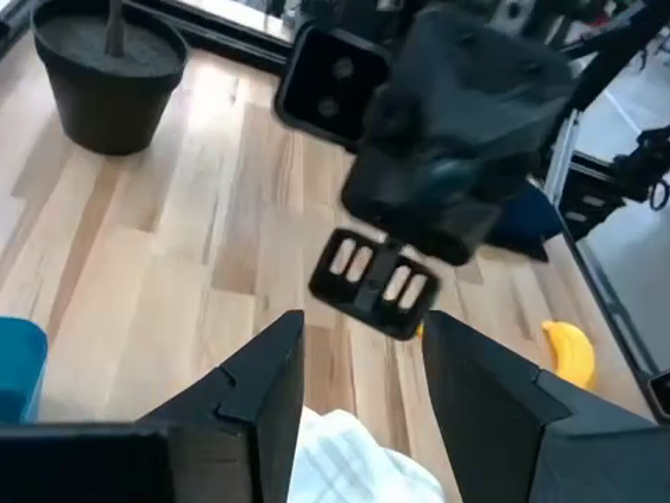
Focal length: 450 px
I'm trying to figure out if the spot at x=366, y=73 or the spot at x=32, y=179 is closer to the camera. Which? Reply in plain English. -> Looking at the spot at x=366, y=73 and the spot at x=32, y=179, the camera sits closer to the spot at x=366, y=73.
I'm trying to figure out if the spot at x=232, y=273 or the spot at x=360, y=214 is closer to the camera. Which? Reply in plain English. -> Looking at the spot at x=232, y=273 and the spot at x=360, y=214, the camera sits closer to the spot at x=360, y=214.
I'm trying to figure out if the spot at x=31, y=187 or the spot at x=187, y=197 is closer to the camera. Which? Reply in plain English. -> Looking at the spot at x=31, y=187 and the spot at x=187, y=197, the camera sits closer to the spot at x=31, y=187.
is the spot at x=352, y=137 closer than 30cm to the camera -> Yes
The spot at x=360, y=214 to the spot at x=352, y=137, how far? Reply in plain English. -> Taking depth into account, the spot at x=360, y=214 and the spot at x=352, y=137 are 4.4cm apart.
